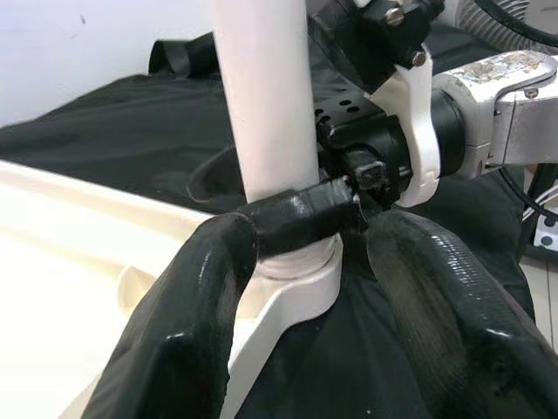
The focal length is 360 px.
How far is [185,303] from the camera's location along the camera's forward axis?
62 mm

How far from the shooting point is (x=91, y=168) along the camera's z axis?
34.6 centimetres

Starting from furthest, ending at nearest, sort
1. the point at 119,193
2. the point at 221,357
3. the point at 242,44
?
the point at 119,193 → the point at 242,44 → the point at 221,357

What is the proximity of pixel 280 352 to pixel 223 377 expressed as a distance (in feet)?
0.442

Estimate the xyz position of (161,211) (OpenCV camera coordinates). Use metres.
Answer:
(-0.079, 0.003, 0.237)

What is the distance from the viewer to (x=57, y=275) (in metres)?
0.242

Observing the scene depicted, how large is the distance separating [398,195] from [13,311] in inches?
9.48

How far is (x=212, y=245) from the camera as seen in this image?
77mm

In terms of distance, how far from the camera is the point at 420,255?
0.071 m

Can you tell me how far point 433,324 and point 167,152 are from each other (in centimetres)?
33.6

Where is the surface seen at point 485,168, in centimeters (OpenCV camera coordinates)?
(11.0, -2.1, 19.1)

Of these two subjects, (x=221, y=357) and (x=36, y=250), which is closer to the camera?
(x=221, y=357)

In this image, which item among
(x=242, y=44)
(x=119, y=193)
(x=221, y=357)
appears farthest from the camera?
(x=119, y=193)

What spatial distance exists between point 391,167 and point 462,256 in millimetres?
102

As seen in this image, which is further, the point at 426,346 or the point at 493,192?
the point at 493,192

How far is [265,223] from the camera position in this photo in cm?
15.3

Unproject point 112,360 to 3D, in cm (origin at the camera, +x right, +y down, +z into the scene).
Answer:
(-2.9, 2.6, 6.1)

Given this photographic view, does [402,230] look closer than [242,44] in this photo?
Yes

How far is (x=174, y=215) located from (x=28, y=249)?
5.07 inches

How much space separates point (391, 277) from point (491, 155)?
136 millimetres

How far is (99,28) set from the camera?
0.588 metres

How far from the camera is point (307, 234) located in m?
0.157

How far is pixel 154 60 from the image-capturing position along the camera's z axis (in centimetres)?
63.6
